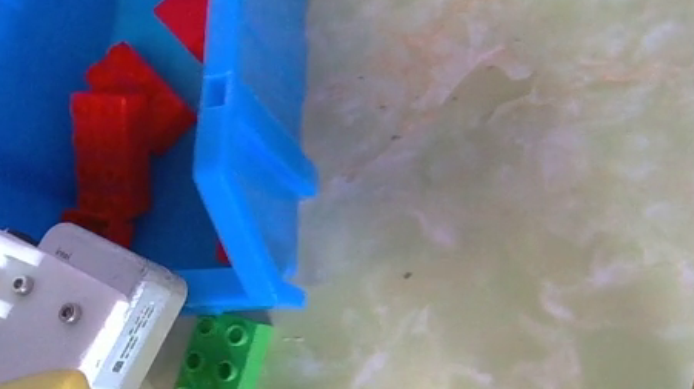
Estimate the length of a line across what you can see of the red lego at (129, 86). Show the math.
Real size ≈ 6.3 cm
Opposite edges: (103, 59), (179, 137)
Size in pixels = √((179 - 103)² + (137 - 59)²) = 109 px
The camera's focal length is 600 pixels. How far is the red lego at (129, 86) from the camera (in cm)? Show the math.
Depth = focal length × real size / size in pixels = 600 × 6.3 / 109 = 34.7 cm
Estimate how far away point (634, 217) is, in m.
0.28
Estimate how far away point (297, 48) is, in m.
0.33
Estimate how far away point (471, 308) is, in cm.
27.8
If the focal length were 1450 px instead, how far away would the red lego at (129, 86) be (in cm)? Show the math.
Depth = focal length × real size / size in pixels = 1450 × 6.3 / 109 = 83.8 cm
